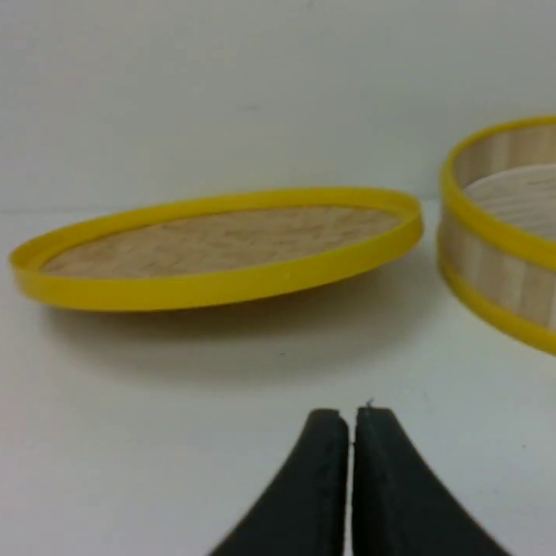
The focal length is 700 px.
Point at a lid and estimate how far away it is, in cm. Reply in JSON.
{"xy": [237, 248], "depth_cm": 45.0}
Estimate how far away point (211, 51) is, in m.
0.527
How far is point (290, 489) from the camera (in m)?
0.087
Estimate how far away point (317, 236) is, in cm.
45.4
